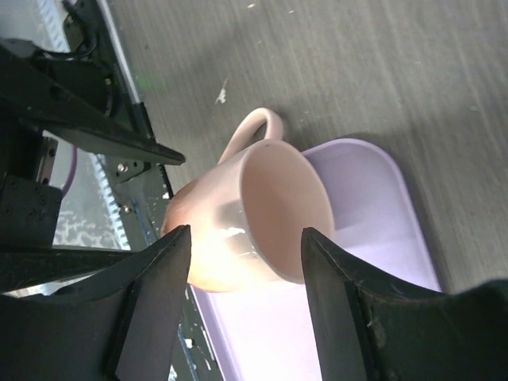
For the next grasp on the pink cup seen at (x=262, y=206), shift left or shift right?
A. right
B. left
A
